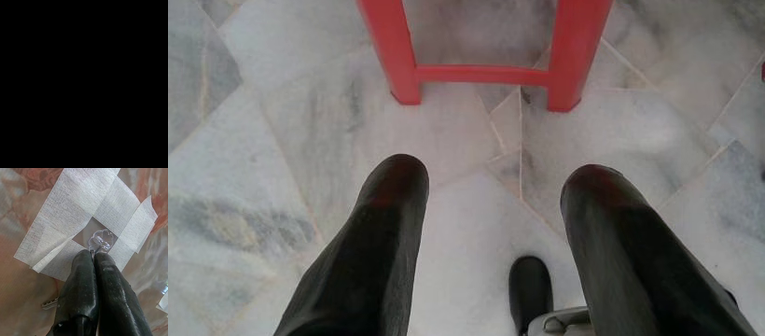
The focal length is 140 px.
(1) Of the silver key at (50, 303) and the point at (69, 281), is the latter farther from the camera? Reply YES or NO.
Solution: NO
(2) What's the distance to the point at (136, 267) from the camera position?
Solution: 16.0 cm
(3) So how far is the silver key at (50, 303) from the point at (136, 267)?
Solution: 10.0 cm
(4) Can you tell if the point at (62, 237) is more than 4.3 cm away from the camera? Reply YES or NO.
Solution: YES
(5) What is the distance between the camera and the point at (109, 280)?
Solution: 6.5 cm
